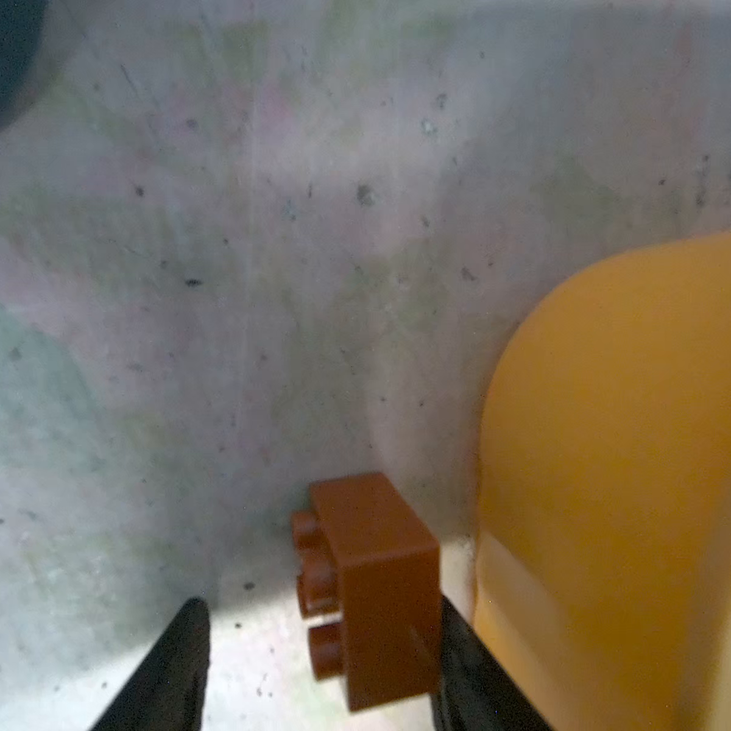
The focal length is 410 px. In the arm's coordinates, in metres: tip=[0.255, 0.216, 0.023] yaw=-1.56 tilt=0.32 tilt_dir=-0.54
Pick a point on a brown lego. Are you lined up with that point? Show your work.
Brown lego: at (368, 549)
Spot straight below the gripper: (306, 617)
Gap right in the image: about 0.009 m
Gap up in the image: about 0.024 m
Image right, in the arm's axes = (cos(yaw), sin(yaw)) = (cos(-1.56), sin(-1.56)) = (0.011, -1.000)
Image up, in the arm's axes = (-sin(yaw), cos(yaw)) = (1.000, 0.011)
Move = gap right * image right + gap up * image up = 0.009 * (0.011, -1.000) + 0.024 * (1.000, 0.011) = (0.024, -0.009) m
Target = tip + move = (0.255, 0.216) + (0.024, -0.009) = (0.279, 0.207) m
Distance to move = sqrt(0.024^2 + (-0.009)^2) = 0.026 m
Lined up (within 0.02 m)? 0.026 >= 0.02, so no
